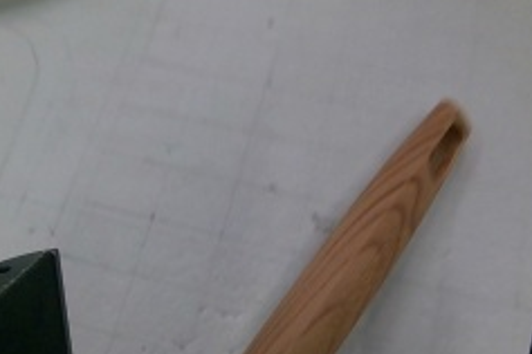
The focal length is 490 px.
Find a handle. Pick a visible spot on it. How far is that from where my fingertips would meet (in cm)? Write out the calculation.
Where the fingertips would meet: pixel (293, 276), depth: about 11.4 cm
Handle: pixel (349, 278), depth: about 13.3 cm
Forward = object depth - fingertip depth = 13.3 - 11.4 = 1.9 cm
Right of the fingertips: about 1.7 cm
Down from the fingertips: about 0.2 cm
Distance = sqrt(forward^2 + right^2 + down^2) = sqrt(1.9^2 + 1.7^2 + 0.2^2) = 2.6 cm
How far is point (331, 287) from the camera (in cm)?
13.1
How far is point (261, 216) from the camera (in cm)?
16.0
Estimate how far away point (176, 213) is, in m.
0.160
